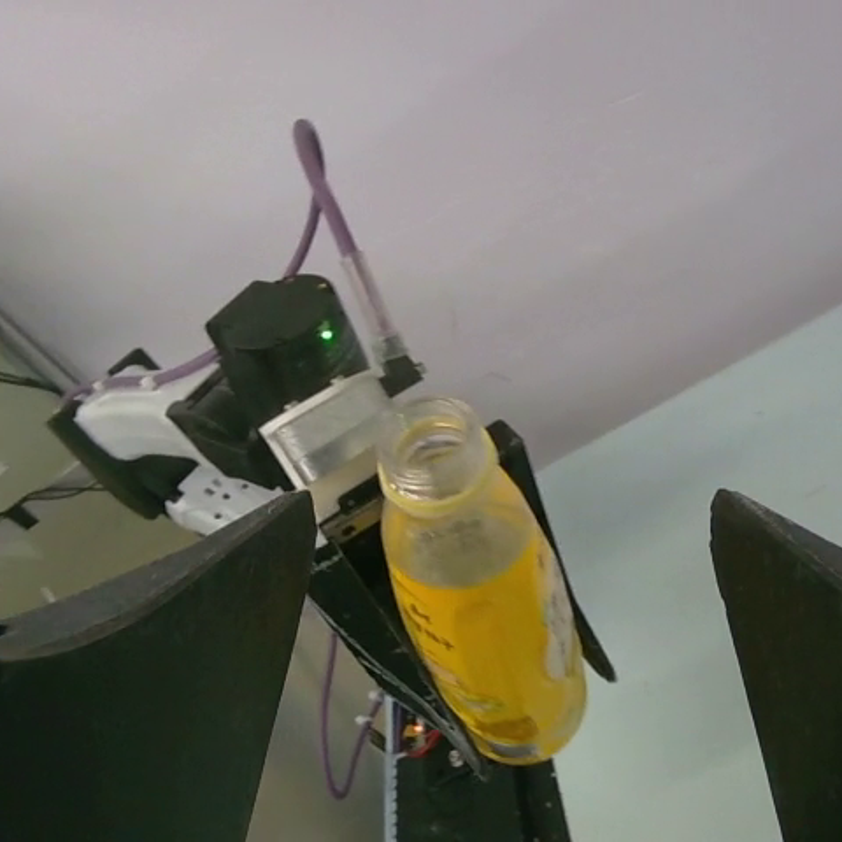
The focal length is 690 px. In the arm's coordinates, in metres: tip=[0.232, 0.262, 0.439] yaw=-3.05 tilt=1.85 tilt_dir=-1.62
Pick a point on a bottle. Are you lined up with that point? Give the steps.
Bottle: at (479, 588)
Going straight down, the gripper lands: below the image
Error right in the image ≈ -0.033 m
Error up in the image ≈ 0.026 m
Image right, in the arm's axes = (cos(yaw), sin(yaw)) = (cos(-3.05), sin(-3.05)) = (-0.996, -0.091)
Image up, in the arm's axes = (-sin(yaw), cos(yaw)) = (0.091, -0.996)
Move = error right · image right + error up · image up = -0.033 · (-0.996, -0.091) + 0.026 · (0.091, -0.996) = (0.035, -0.023) m
Goal = tip + move = (0.232, 0.262) + (0.035, -0.023) = (0.267, 0.239) m
Length of the move = √(0.035² + (-0.023)²) = 0.042 m
Lined up (within 0.02 m)? 0.042 ≥ 0.02, so no
